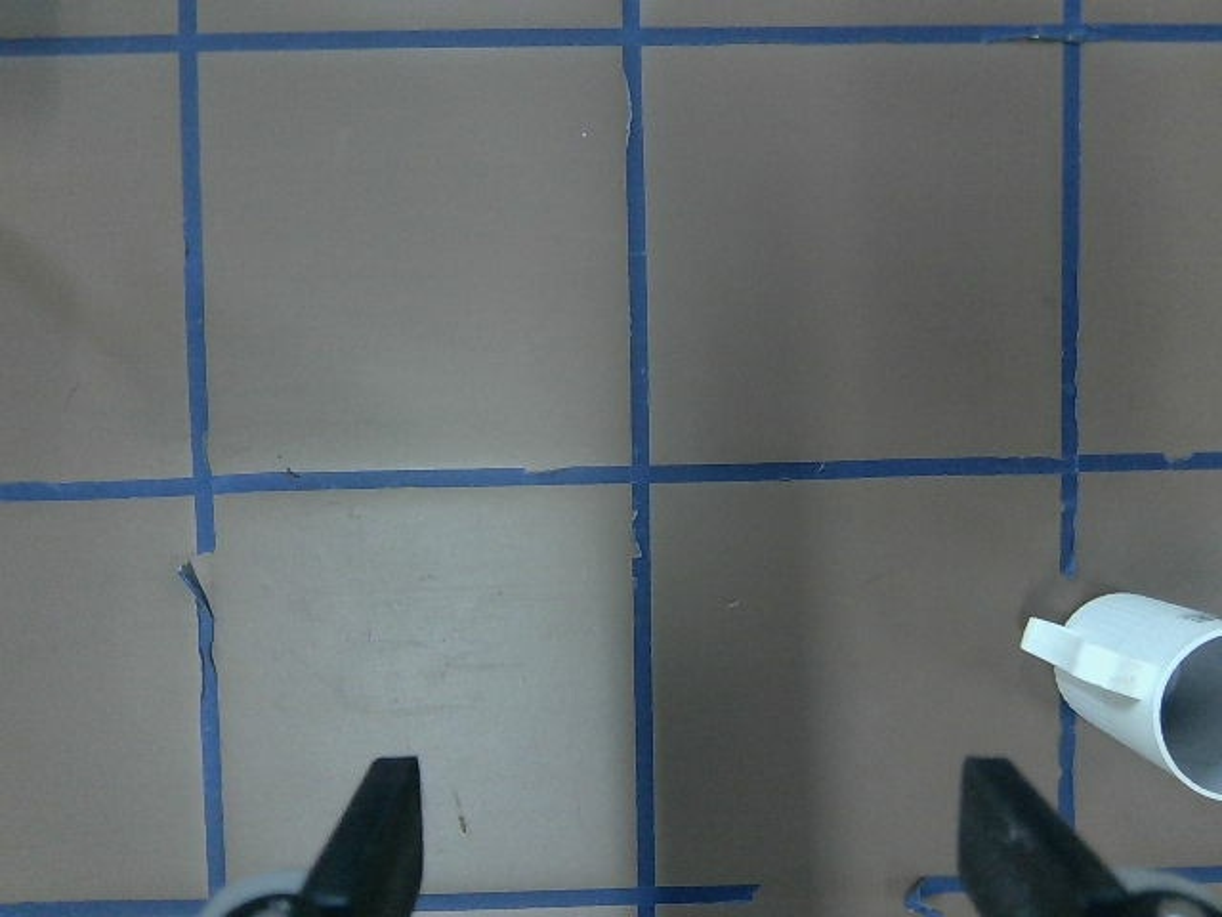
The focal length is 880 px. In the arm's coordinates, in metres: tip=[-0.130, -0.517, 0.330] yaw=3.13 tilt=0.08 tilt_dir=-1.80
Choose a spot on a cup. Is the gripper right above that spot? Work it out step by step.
Cup: at (1135, 658)
Spot straight below the gripper: (629, 547)
Error right in the picture ≈ 0.237 m
Error up in the picture ≈ -0.045 m
Picture right, in the arm's axes = (cos(yaw), sin(yaw)) = (cos(3.13), sin(3.13)) = (-1.000, 0.012)
Picture up, in the arm's axes = (-sin(yaw), cos(yaw)) = (-0.012, -1.000)
Move = error right * picture right + error up * picture up = 0.237 * (-1.000, 0.012) + (-0.045) * (-0.012, -1.000) = (-0.236, 0.048) m
New position = tip + move = (-0.130, -0.517) + (-0.236, 0.048) = (-0.366, -0.469) m
Length of the move = sqrt((-0.236)^2 + 0.048^2) = 0.241 m
Lined up (within 0.02 m)? 0.241 >= 0.02, so no
